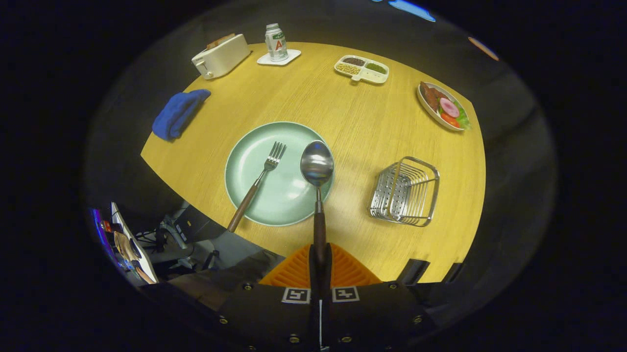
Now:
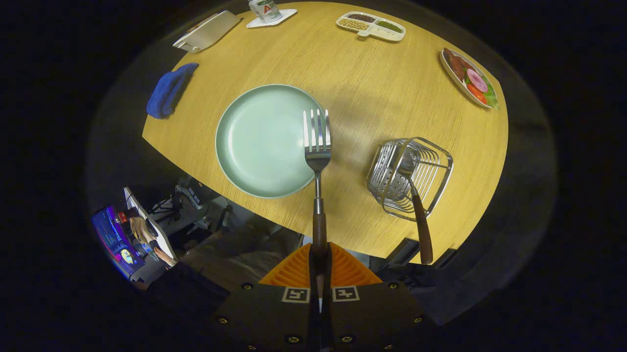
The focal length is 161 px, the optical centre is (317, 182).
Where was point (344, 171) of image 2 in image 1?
[346, 203]
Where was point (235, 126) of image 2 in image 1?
[246, 158]
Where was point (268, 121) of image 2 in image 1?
[277, 156]
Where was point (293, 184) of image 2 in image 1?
[298, 213]
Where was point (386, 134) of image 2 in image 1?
[379, 167]
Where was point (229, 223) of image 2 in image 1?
[215, 266]
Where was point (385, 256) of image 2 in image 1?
[394, 278]
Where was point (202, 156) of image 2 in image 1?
[206, 184]
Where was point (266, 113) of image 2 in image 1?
[276, 148]
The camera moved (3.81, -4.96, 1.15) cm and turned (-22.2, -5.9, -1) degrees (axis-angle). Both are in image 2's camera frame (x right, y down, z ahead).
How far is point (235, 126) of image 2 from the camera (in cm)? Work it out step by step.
Same point in image 1: (246, 158)
Lens distortion: too large to triangulate
Depth: about 24.7 cm
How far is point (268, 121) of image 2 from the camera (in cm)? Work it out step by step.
Same point in image 1: (277, 156)
Lens distortion: too large to triangulate
Depth: about 24.4 cm
